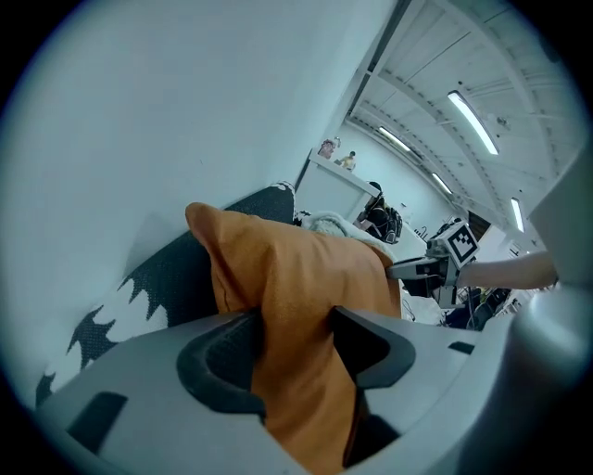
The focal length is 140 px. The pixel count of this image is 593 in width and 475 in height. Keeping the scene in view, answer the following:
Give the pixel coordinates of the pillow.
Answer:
[296, 279]

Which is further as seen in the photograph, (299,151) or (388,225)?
(388,225)

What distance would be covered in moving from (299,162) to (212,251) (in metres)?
0.696

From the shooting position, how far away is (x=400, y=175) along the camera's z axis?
13.498 ft

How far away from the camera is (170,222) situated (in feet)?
0.367

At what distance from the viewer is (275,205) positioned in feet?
1.113

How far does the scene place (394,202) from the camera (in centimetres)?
461.9

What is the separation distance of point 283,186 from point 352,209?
2.224 feet

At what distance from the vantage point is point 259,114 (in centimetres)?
15.6

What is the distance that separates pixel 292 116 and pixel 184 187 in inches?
11.34

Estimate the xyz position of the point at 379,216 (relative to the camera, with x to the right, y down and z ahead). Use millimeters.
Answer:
(996, -278, 1514)

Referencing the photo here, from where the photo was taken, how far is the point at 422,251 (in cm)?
220.9

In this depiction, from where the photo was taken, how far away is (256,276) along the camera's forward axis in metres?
0.095

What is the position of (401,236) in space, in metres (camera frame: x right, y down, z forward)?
(2.187, -0.079, 2.494)

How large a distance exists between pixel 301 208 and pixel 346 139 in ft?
15.522

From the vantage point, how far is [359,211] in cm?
92.3

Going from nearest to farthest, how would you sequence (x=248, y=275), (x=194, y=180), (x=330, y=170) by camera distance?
(x=248, y=275), (x=194, y=180), (x=330, y=170)
